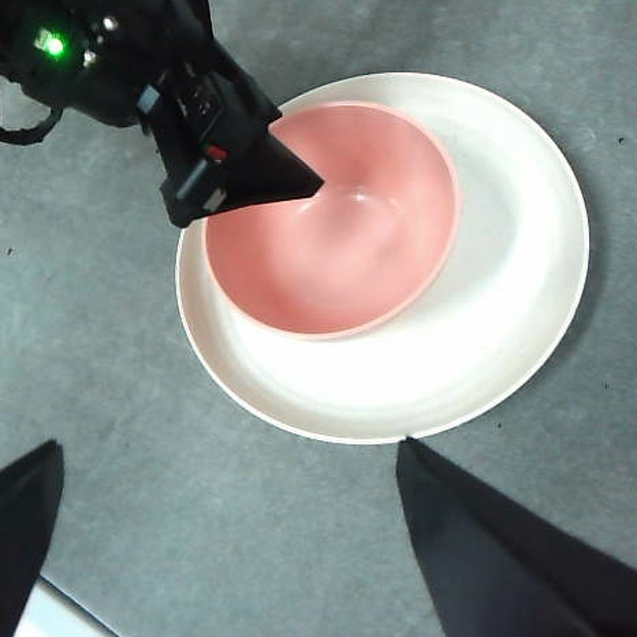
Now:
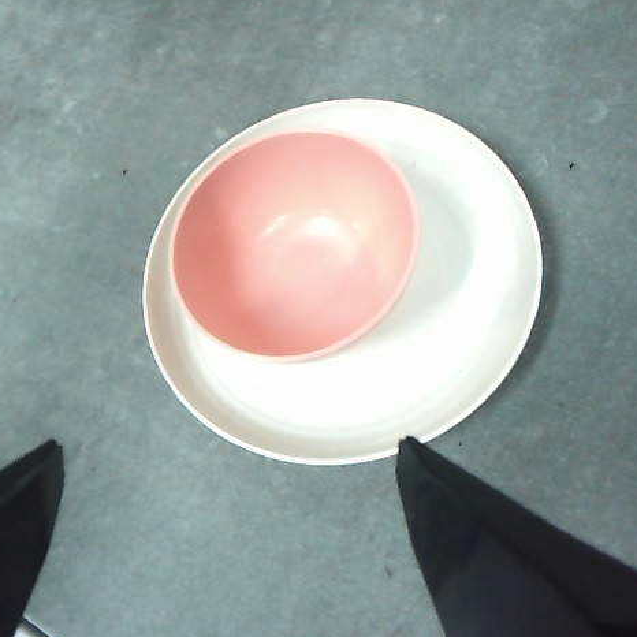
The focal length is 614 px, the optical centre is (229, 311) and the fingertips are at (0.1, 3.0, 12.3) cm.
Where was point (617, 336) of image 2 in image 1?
out of view
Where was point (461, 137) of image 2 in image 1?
[505, 111]
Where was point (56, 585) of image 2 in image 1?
[91, 558]
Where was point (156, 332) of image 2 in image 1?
[189, 311]
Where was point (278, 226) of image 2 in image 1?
[314, 203]
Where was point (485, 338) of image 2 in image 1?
[528, 317]
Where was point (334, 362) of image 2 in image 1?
[369, 341]
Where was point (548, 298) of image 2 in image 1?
[594, 277]
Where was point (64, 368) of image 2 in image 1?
[98, 346]
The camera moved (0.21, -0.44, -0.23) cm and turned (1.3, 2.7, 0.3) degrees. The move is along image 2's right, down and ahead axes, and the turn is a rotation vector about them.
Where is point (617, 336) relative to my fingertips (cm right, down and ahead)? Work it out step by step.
In image 1: out of view, so can't triangulate
Estimated depth ≈ 28.8 cm
Right of the camera ≈ 18.0 cm
Down from the camera ≈ 1.2 cm
From the fingertips = (right, down, depth) - fingertips = (18.0, 1.2, 28.8) - (0.1, 3.0, 12.3) = (17.9, -1.8, 16.5) cm
If I closed now, would that point be between the fingertips? no
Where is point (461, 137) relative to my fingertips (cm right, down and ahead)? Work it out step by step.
In image 1: (505, 111)
Lens distortion: small
Corrected for the turn = (505, 111) rotated by (-1.3, -2.7, -0.3) degrees = (468, 129)
Disparity in y = 129 - 137 = -8 px, too small to triangulate
Estimated depth ≈ 32.2 cm
Right of the camera ≈ 12.0 cm
Down from the camera ≈ -9.1 cm
From the fingertips = (right, down, depth) - fingertips = (12.0, -9.1, 32.2) - (0.1, 3.0, 12.3) = (11.9, -12.1, 19.9) cm
If I closed now, would that point be between the fingertips? no
